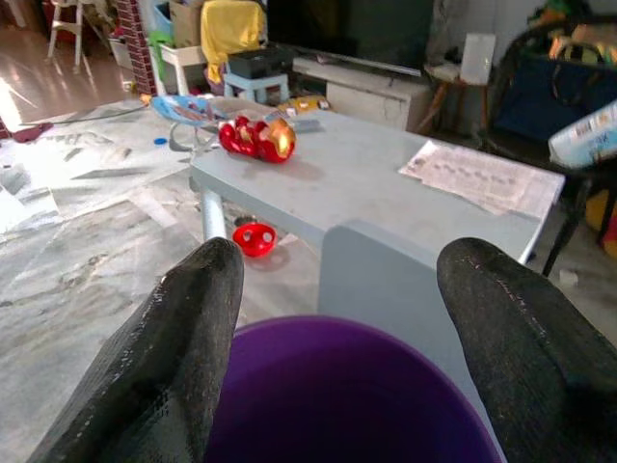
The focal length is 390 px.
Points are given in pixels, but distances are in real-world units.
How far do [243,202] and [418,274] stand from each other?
1.765 ft

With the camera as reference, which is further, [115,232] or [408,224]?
[115,232]

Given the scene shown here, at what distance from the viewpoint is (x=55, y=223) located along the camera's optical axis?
151.1 cm

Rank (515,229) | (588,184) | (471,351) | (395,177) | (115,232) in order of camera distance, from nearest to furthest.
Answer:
(471,351) < (515,229) < (395,177) < (588,184) < (115,232)

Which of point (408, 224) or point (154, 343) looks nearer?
point (154, 343)

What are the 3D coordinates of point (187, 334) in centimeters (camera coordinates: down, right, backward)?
(1.7, -2.0, -6.3)

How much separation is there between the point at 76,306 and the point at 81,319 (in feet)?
0.206

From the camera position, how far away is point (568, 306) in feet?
0.221

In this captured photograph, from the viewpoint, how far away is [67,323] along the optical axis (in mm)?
1130

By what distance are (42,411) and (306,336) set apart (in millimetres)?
896

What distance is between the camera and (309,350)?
1.266 ft

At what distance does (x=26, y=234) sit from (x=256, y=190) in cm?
112.3

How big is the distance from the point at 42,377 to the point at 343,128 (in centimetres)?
102.4

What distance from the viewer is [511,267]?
0.079 meters

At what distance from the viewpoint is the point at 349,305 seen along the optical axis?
463 millimetres

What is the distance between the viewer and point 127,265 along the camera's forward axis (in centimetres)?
132.9

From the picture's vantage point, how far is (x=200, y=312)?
0.068 meters

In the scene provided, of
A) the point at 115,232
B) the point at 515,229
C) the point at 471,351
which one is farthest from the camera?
the point at 115,232

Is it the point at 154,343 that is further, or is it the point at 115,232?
the point at 115,232

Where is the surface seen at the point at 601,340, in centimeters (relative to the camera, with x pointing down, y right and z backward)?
(1.7, 4.5, -6.1)

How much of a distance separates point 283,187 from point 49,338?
814 millimetres

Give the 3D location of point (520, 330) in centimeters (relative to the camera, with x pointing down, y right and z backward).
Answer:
(1.8, 3.6, -6.8)

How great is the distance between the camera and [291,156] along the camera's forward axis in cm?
96.2
